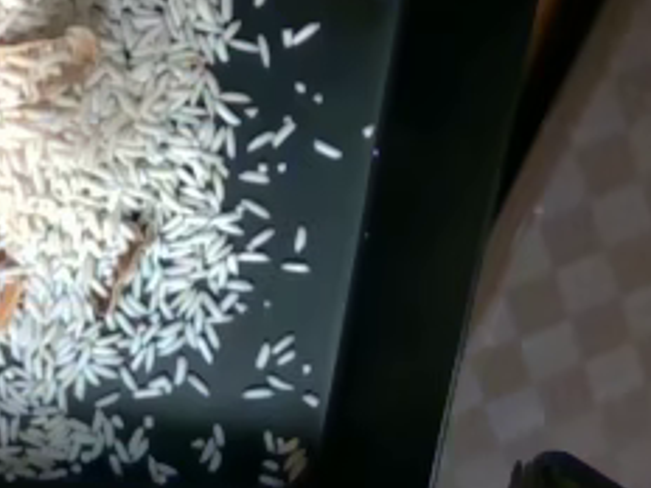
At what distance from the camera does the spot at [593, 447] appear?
Somewhere near 23.4 centimetres.

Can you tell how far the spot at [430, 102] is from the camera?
The spot at [430, 102] sits about 18.3 centimetres away.

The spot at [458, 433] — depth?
Maybe 22.4 centimetres.

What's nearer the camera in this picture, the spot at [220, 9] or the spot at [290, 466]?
The spot at [220, 9] sits closer.

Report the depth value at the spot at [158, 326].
Its depth is about 19.8 centimetres.

